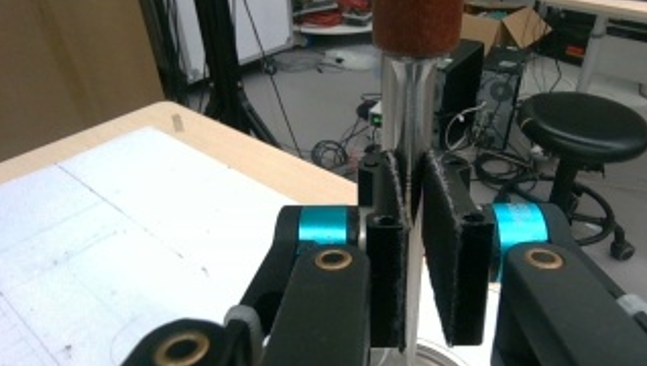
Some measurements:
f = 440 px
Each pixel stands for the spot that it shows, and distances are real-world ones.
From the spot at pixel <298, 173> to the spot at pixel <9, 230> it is 319 millimeters.
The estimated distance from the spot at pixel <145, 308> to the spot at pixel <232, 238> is 104 millimeters.
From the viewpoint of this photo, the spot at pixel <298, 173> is 574 millimeters away.
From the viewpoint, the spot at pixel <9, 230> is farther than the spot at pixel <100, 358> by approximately 141 millimeters.
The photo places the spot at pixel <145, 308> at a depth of 404 millimeters.
